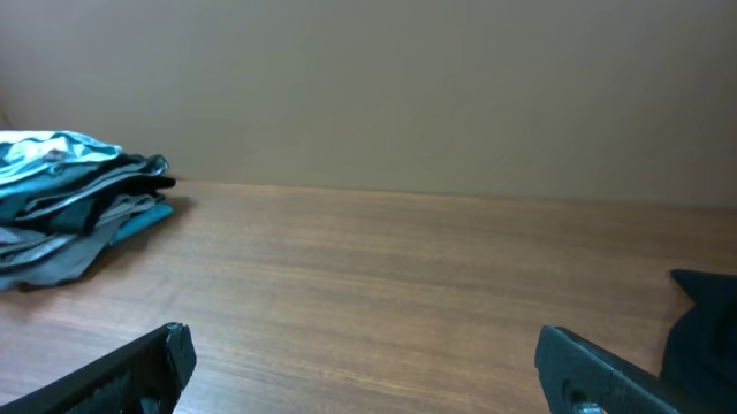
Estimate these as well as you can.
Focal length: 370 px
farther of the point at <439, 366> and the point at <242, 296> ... the point at <242, 296>
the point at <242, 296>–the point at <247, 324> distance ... 5.1 centimeters
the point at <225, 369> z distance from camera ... 36.9 centimeters
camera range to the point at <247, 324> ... 41.9 centimeters
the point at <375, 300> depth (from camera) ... 43.7 centimeters
